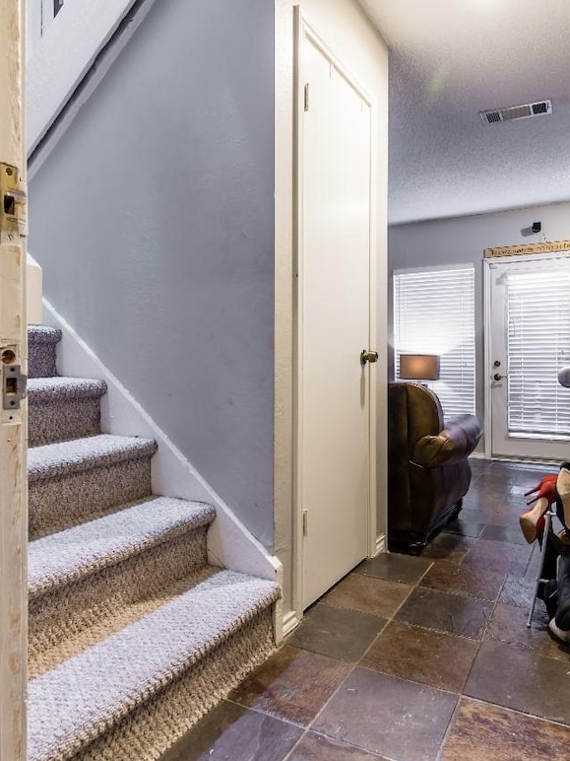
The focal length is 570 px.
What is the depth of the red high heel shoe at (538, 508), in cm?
226.0
